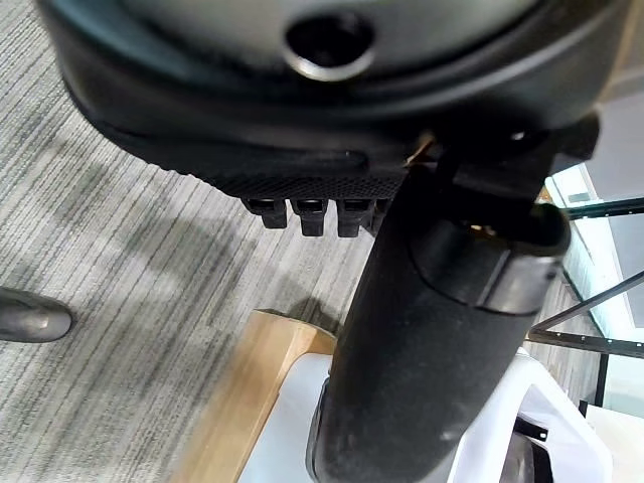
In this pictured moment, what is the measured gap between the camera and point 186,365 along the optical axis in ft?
1.716

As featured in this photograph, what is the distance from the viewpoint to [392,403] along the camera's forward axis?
0.067m

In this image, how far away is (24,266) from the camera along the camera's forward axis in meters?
0.412

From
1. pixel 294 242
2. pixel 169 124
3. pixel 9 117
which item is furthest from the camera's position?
pixel 294 242

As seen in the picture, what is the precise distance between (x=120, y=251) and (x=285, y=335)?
288mm

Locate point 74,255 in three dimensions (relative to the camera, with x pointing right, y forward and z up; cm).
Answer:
(-38.2, 44.3, 0.0)

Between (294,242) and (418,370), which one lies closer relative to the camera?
(418,370)

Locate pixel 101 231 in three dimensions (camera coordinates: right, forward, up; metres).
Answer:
(-0.357, 0.461, 0.035)

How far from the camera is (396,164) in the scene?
0.205 feet

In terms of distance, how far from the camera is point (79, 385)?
1.450ft

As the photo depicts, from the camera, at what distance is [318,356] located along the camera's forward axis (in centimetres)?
42.2

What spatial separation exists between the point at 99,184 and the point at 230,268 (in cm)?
23.5

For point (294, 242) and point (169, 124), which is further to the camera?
point (294, 242)

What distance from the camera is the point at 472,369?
0.203 feet

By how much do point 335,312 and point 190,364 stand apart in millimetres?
316

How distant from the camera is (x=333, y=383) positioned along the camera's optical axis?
0.076m

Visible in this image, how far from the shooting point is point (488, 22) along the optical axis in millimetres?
40

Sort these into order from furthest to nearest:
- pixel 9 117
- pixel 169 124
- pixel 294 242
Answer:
pixel 294 242 → pixel 9 117 → pixel 169 124

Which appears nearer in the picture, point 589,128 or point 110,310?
point 589,128

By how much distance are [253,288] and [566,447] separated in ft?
1.797

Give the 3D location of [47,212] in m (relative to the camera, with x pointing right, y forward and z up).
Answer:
(-0.409, 0.428, 0.060)

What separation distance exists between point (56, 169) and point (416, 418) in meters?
0.579

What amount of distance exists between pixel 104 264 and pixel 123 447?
284mm
